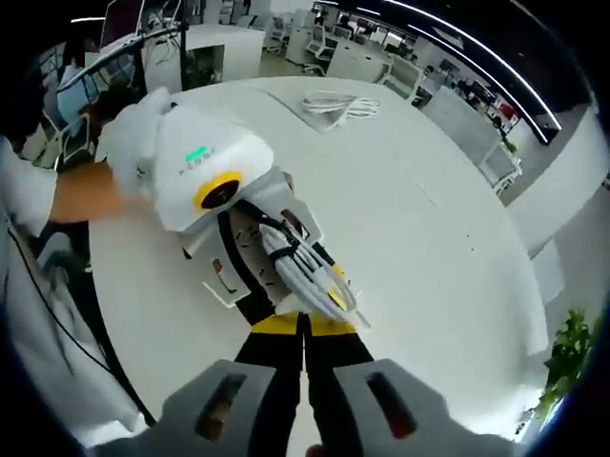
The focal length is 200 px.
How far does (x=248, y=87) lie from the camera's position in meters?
0.422

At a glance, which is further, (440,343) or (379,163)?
(379,163)

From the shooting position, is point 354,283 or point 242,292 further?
point 354,283

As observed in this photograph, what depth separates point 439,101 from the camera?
0.769m

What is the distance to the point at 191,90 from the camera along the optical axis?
374 millimetres

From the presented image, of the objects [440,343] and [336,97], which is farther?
[336,97]

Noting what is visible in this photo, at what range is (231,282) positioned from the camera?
13.6 cm

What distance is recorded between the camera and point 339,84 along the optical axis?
0.586 meters

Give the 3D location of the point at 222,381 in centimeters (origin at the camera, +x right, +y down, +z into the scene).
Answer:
(-2.6, 5.0, 4.7)

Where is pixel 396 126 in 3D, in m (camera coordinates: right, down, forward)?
(0.276, -0.303, 0.503)

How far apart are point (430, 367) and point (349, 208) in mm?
266

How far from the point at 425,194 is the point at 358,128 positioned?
217 mm

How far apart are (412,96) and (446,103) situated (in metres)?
1.288

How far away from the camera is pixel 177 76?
1.083 m

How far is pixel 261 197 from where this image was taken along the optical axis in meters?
0.145

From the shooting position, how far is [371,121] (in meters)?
0.466

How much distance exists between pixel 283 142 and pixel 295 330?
12.24 inches

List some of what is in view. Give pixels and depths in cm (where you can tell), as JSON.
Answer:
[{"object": "round white table", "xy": [419, 218], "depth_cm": 31.9}, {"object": "loose white coiled cord", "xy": [334, 104]}, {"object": "plant", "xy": [567, 361]}]
